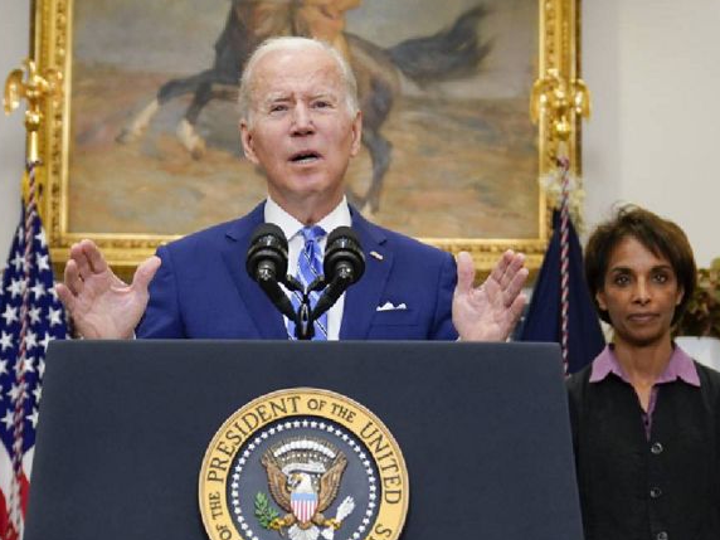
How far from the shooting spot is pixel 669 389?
12.7 ft

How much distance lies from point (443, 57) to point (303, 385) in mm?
3777

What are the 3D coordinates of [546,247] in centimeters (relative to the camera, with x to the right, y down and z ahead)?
(58, -7, 524)

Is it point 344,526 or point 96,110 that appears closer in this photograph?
point 344,526

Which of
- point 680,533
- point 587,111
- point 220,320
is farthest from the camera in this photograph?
point 587,111

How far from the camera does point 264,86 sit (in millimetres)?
2636

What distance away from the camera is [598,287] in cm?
402

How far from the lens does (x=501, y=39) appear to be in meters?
5.47

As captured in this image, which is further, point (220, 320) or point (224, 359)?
point (220, 320)

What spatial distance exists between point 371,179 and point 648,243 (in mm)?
1625

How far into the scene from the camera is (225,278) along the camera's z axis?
100 inches

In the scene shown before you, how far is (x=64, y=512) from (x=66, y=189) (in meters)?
3.65

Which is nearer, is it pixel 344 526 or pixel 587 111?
pixel 344 526

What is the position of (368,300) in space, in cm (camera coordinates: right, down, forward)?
(1, 5, 253)

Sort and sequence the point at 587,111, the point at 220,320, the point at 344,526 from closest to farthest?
the point at 344,526 < the point at 220,320 < the point at 587,111

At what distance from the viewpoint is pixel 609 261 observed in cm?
397

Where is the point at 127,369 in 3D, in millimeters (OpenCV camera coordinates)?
(-251, 107, 1810)

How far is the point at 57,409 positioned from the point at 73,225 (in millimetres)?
3562

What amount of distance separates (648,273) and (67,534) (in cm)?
239

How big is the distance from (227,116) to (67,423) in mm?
3703

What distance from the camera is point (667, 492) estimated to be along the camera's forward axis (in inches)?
145

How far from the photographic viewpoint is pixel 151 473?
5.78 feet

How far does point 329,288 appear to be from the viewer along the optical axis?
213 centimetres
